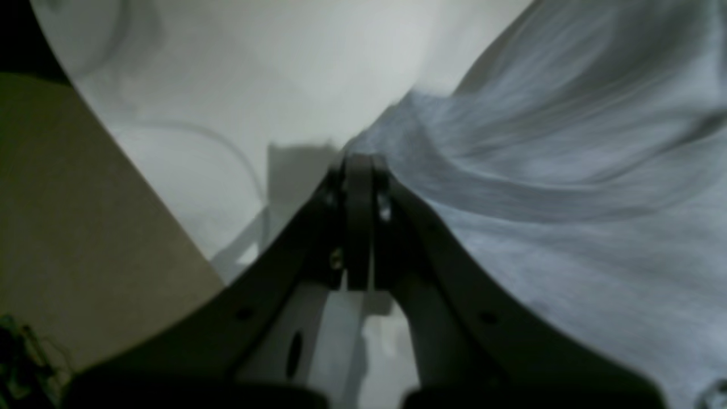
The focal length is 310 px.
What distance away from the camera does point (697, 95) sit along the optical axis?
0.439 ft

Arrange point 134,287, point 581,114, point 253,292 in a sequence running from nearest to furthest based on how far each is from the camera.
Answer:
point 253,292 → point 581,114 → point 134,287

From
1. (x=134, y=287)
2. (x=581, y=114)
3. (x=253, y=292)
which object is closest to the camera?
(x=253, y=292)

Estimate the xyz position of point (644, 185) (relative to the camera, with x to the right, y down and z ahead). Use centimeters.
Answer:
(13.1, -0.9, 14.4)

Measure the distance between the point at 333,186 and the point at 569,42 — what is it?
0.13 m

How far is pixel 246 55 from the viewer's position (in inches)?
6.34

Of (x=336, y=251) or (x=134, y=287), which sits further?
(x=134, y=287)

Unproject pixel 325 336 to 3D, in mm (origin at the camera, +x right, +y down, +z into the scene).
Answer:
(-23, 77, 184)

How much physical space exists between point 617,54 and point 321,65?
0.443 ft

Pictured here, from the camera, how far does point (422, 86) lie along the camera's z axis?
0.497ft

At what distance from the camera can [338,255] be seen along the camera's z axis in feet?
0.32

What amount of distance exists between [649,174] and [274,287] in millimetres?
173

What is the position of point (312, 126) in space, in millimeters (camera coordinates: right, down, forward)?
(-27, -41, 163)

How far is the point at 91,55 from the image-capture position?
0.17 m

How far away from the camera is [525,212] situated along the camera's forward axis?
0.15m

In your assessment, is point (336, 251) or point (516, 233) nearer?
point (336, 251)

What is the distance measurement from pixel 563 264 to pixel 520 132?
0.232 feet

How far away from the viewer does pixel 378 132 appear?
158mm

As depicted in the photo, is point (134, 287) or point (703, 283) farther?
point (134, 287)

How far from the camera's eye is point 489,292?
0.06m

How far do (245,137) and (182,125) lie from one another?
0.04 meters

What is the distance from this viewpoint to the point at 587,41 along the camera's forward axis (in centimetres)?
13.6

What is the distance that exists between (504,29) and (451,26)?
0.02 m
